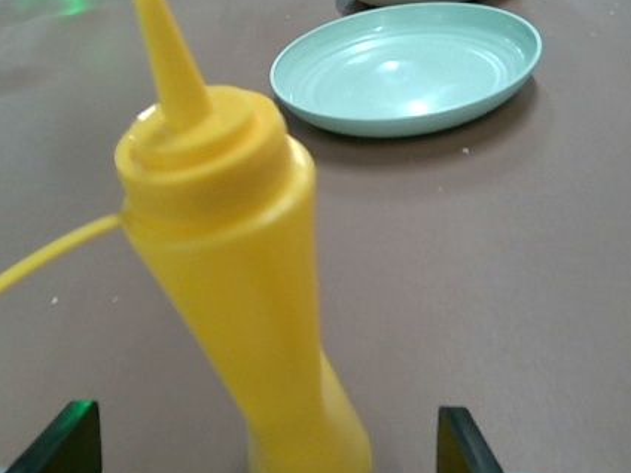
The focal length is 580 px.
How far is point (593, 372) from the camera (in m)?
0.225
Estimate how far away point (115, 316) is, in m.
0.299
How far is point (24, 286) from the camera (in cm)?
33.3
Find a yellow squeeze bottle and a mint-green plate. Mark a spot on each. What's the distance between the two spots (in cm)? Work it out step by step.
Yellow squeeze bottle: at (216, 179), depth ≈ 10.0 cm
Mint-green plate: at (405, 70), depth ≈ 44.8 cm
Difference in the image plane ≈ 13.6 cm
Depth difference = 44.8 - 10.0 = 34.8 cm
Total distance = √(difference in the image plane² + depth difference²) = √(13.6² + 34.8²) = 37.4 cm
